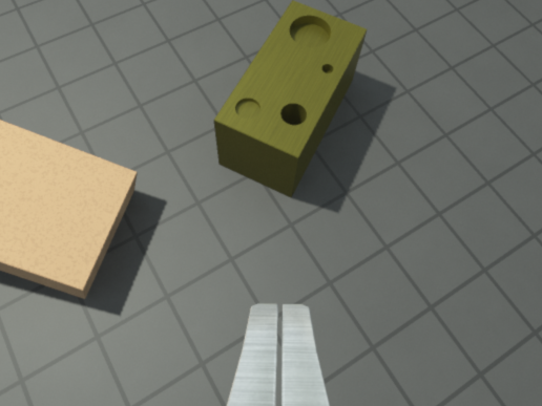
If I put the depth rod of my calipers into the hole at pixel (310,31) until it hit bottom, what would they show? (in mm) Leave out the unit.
9
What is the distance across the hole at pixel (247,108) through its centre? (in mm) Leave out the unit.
16
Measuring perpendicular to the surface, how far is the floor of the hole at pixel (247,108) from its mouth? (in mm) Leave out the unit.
4
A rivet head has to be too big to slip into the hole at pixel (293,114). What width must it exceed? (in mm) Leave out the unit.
17
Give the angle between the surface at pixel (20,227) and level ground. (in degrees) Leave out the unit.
15
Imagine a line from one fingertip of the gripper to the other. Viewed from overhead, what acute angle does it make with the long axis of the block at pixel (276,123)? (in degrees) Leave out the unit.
65
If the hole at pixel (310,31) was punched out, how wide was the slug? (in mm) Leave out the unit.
30
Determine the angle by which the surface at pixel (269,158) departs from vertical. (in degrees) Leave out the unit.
0
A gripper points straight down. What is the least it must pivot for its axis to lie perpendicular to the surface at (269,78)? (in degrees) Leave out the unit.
0
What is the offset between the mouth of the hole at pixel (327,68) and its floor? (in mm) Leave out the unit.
7
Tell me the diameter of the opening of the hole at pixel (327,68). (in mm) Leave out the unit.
8
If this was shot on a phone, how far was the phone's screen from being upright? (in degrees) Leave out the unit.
67
